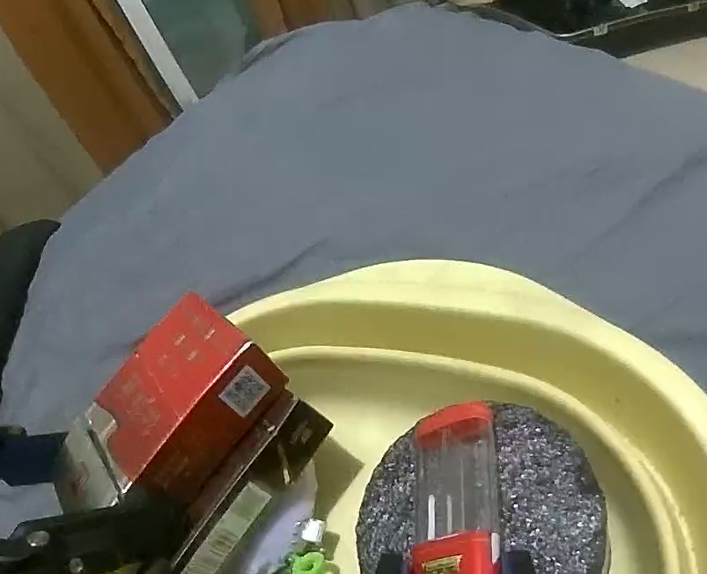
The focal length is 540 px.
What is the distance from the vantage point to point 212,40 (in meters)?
1.615

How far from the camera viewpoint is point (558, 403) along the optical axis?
17.2cm

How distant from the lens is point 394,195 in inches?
13.08

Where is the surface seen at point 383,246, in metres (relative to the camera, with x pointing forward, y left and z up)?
(0.307, -0.016, 0.023)

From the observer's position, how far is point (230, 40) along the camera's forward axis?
5.345ft

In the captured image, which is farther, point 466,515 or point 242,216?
point 242,216

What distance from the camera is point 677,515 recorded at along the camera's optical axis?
130mm

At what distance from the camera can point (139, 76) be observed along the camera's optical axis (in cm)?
132.9

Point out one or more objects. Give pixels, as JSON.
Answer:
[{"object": "red tube", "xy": [455, 532]}]

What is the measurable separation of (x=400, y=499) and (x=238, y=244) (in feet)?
0.790

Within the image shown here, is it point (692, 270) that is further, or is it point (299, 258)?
point (299, 258)

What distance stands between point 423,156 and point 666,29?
132.9 cm

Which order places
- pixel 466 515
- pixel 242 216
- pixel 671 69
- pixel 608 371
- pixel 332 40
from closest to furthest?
pixel 466 515 < pixel 608 371 < pixel 242 216 < pixel 332 40 < pixel 671 69

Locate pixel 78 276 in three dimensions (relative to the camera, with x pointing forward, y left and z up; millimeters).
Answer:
(419, 231, 22)

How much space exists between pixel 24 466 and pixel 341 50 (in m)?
0.434

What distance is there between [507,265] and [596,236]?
48 mm

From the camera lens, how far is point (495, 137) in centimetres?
33.6

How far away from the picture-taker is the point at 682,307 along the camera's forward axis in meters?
0.208
